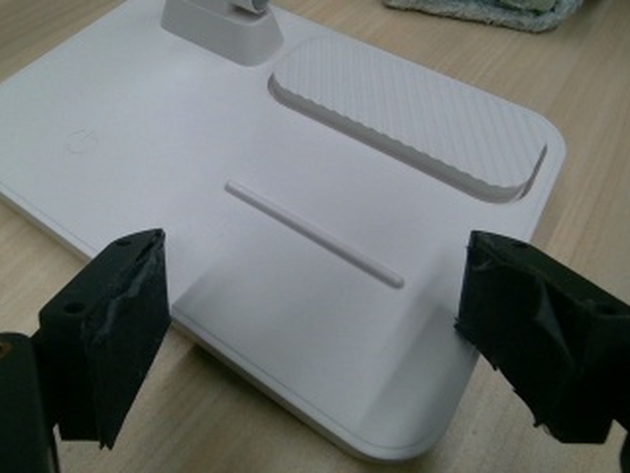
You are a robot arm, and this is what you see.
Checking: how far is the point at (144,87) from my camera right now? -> The depth is 14.2 cm.
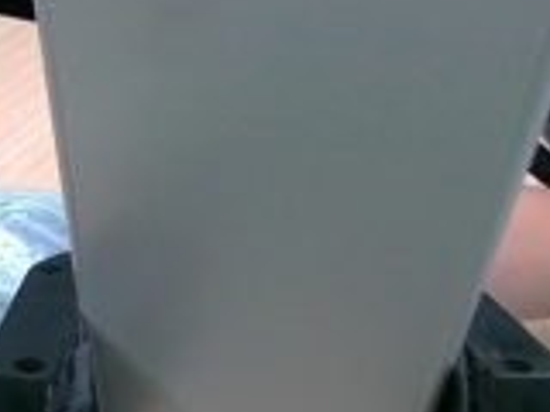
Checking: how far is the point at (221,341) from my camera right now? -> The depth is 8.0 cm.
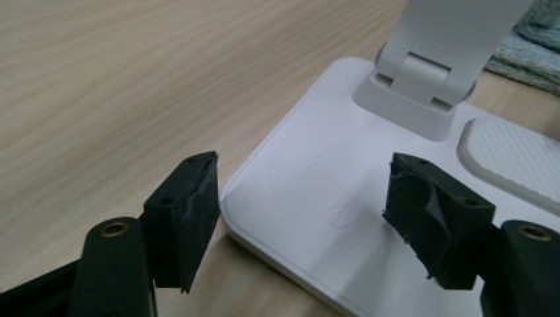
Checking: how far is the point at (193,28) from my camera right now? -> The depth is 20.3 cm.
